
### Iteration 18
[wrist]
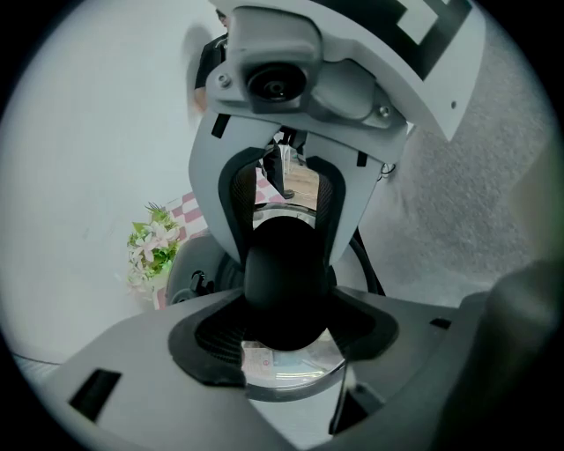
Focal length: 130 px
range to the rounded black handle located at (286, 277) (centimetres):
8.3
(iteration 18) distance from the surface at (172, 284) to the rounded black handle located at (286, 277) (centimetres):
11.0

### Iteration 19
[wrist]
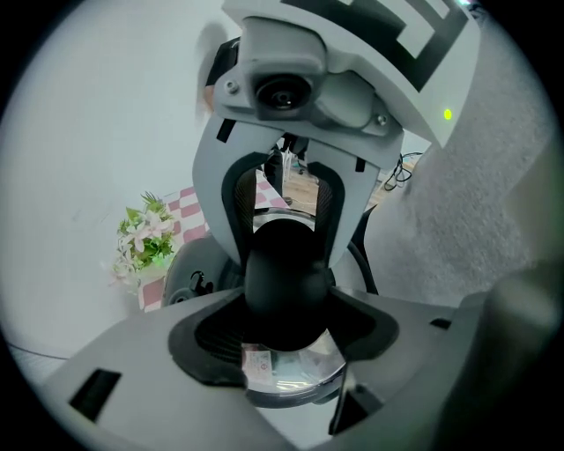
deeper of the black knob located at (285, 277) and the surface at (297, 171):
surface at (297, 171)
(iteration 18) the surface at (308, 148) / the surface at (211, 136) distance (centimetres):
6.1
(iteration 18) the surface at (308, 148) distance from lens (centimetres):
7.2
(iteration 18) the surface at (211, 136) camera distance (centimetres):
6.7
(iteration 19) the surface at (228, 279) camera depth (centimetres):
10.5
